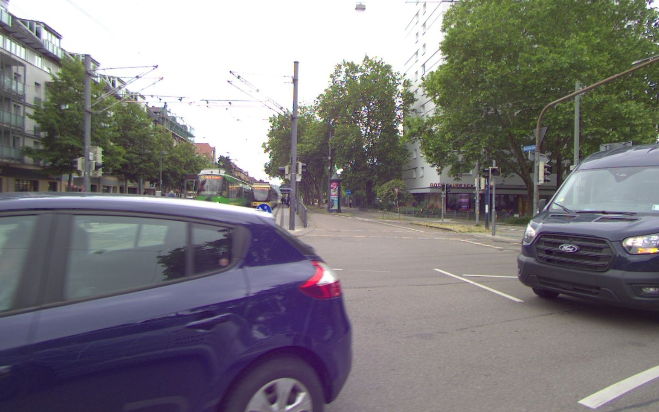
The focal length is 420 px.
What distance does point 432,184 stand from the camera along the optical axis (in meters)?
51.0

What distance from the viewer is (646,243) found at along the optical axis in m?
5.42

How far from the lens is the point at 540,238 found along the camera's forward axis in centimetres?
608

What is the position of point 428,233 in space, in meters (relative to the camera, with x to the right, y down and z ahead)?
(4.59, 1.22, 19.85)

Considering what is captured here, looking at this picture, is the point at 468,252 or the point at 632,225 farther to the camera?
the point at 468,252

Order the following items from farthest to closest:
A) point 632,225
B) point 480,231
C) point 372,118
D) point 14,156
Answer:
point 372,118 → point 14,156 → point 480,231 → point 632,225

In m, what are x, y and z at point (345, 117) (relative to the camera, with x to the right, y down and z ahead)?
(2.19, -11.98, 58.85)

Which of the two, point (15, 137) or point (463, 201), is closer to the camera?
point (15, 137)

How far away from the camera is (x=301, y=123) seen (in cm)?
7329

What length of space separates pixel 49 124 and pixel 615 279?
42.1 metres

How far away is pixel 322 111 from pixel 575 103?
37.3m

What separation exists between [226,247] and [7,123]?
4076 cm

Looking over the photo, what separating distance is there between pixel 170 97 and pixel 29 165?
29070 mm

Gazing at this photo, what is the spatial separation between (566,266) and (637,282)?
769 mm

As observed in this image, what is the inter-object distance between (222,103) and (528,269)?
694 inches

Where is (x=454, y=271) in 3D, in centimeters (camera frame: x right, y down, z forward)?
(262, 133, 911)

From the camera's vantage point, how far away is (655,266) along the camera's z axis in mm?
5214

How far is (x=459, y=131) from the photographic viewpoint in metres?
36.5

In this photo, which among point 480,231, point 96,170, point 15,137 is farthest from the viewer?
point 15,137

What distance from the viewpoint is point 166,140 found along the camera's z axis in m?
68.1

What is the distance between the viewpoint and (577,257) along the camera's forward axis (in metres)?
5.75

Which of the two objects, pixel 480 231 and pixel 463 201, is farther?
pixel 463 201

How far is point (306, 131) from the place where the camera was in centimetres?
7172
